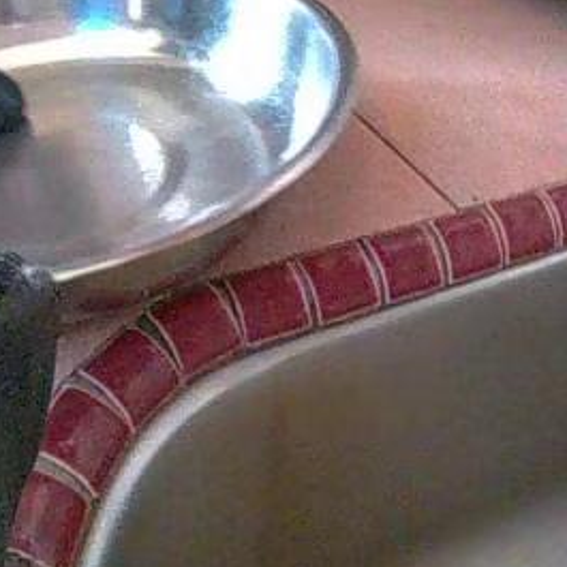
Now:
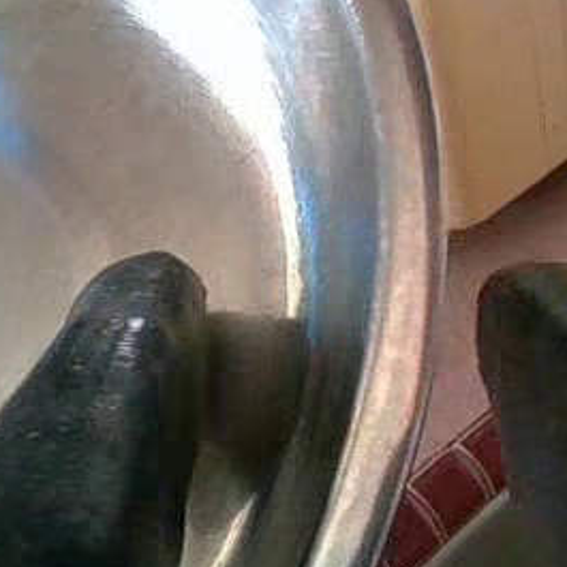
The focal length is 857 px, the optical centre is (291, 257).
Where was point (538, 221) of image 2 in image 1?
out of view
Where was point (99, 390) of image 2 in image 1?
on the gripper
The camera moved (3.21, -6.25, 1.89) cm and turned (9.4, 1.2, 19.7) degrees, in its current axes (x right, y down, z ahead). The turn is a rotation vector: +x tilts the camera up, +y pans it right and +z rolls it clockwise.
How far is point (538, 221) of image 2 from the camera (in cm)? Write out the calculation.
Same point in image 1: out of view, so can't triangulate
Estimated depth ≈ 32.6 cm
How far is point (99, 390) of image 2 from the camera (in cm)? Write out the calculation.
Same point in image 1: it moves with the camera, so can't triangulate
Estimated depth ≈ 6.9 cm
